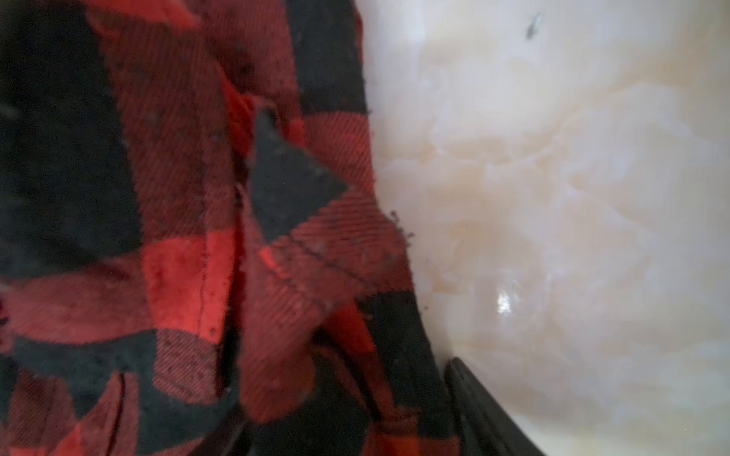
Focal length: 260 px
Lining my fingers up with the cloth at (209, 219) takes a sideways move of 0.042 metres left.
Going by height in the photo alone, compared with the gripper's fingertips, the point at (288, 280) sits higher.
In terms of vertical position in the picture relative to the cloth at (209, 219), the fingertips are further down.
